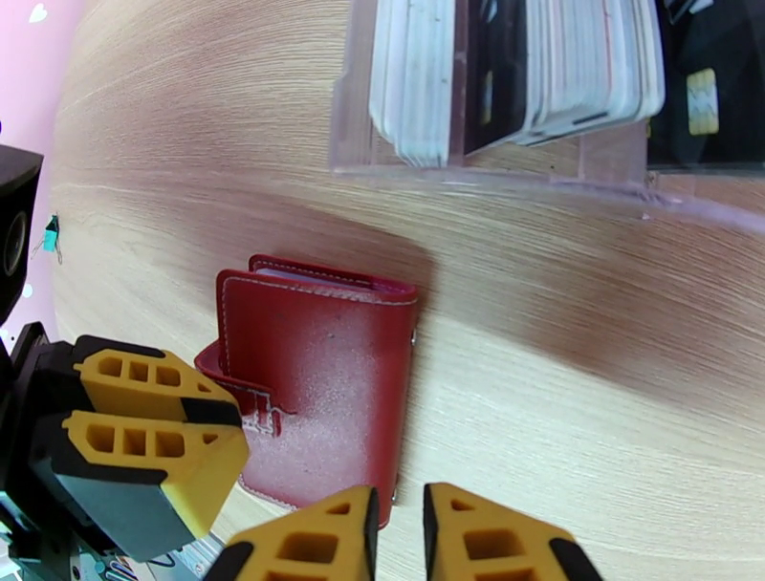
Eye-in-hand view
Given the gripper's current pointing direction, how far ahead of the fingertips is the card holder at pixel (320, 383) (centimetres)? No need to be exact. 5 centimetres
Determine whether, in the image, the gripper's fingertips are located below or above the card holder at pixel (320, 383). Below
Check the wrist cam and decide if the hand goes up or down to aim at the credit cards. Up
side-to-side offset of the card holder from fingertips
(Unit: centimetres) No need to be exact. 3 centimetres left
